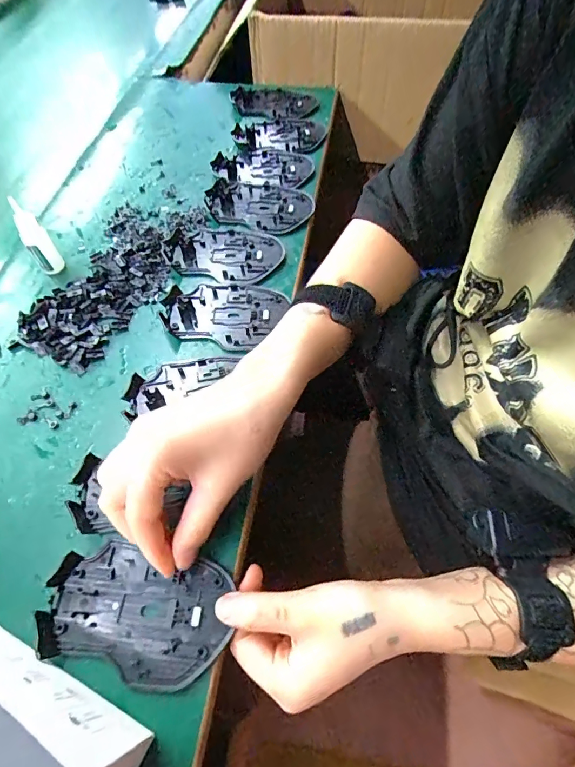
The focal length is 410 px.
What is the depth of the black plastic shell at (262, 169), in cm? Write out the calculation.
Edges: (210, 162), (315, 171)
Real span: about 12.6 cm
Apparent span = sqrt((315 - 210)^2 + (171 - 162)^2) = 105 px
Depth = focal length * real span / apparent span = 410 * 12.6 / 105 = 49.2 cm
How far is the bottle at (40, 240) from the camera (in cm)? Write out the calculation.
Edges: (7, 198), (60, 273)
Real span: about 8.5 cm
Apparent span = sqrt((60 - 7)^2 + (273 - 198)^2) = 92 px
Depth = focal length * real span / apparent span = 410 * 8.5 / 92 = 37.9 cm
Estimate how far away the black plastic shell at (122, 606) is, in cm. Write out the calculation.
Edges: (36, 629), (230, 629)
Real span: about 11.9 cm
Apparent span = 230 - 36 = 194 px
Depth = focal length * real span / apparent span = 410 * 11.9 / 194 = 25.1 cm
